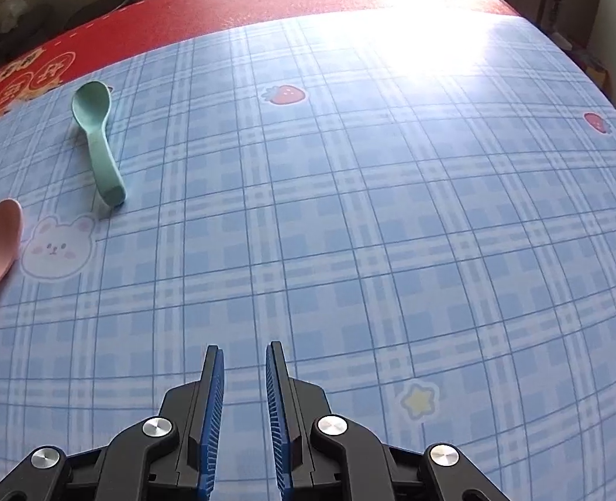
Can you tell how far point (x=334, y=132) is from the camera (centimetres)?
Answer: 22 cm
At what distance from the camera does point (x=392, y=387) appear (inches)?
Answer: 6 in
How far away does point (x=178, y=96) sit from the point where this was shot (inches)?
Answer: 10 in
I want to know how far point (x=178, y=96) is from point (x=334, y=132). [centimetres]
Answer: 13 cm
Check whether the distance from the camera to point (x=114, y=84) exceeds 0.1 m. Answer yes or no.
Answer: yes
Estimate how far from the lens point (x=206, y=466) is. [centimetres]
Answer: 7 cm
